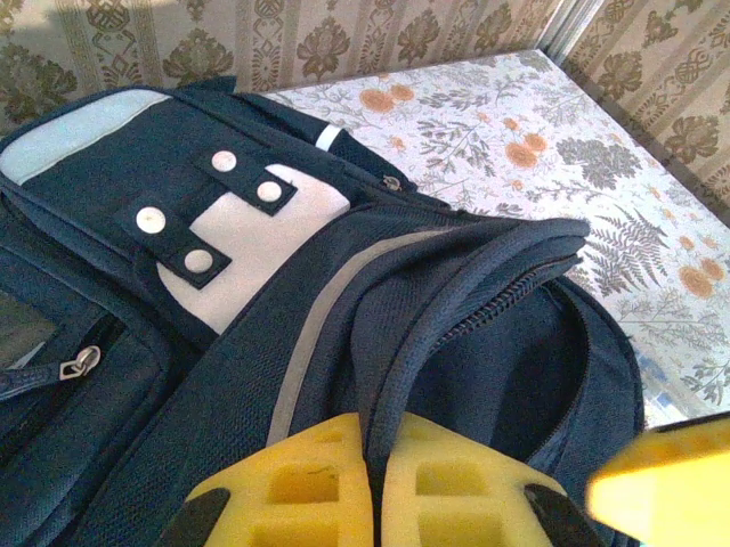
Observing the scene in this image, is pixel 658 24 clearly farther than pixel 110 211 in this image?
Yes

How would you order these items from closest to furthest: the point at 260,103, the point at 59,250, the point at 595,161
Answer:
1. the point at 59,250
2. the point at 260,103
3. the point at 595,161

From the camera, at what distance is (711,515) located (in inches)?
5.78

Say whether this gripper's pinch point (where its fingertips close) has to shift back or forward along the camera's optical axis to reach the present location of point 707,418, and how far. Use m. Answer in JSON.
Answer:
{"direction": "forward", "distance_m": 0.074}

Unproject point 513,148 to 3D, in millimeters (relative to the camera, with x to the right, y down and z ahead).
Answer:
(173, -150, 529)

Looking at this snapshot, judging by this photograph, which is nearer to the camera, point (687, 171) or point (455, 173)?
point (455, 173)

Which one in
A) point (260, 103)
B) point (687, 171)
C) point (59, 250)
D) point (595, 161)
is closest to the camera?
point (59, 250)

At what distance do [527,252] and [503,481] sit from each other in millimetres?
55

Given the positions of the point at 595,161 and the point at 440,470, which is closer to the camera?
the point at 440,470

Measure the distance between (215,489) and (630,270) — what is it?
0.505m

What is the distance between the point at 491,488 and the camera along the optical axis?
6.3 centimetres

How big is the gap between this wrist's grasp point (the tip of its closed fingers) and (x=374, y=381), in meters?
0.019

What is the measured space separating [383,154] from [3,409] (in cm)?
37.5

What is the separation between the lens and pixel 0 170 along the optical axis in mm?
226

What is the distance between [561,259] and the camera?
0.115 m

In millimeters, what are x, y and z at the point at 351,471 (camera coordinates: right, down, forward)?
(-3, 30, 68)

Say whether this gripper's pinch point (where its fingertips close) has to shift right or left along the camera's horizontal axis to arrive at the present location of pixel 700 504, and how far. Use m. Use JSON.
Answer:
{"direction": "right", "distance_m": 0.109}

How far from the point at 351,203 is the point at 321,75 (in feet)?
1.064

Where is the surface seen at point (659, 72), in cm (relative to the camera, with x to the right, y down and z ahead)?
(41.1, -28.5, 62.0)

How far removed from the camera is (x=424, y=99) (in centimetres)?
53.4

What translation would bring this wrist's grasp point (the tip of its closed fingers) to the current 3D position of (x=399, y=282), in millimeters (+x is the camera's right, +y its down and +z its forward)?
(6, -32, 18)

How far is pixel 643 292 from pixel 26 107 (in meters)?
0.603

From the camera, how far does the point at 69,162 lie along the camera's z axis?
238 millimetres

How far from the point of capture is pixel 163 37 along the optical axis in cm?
38.9

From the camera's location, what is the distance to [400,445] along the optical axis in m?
0.076

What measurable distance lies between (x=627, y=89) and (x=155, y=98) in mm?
673

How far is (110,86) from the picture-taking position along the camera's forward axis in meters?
0.397
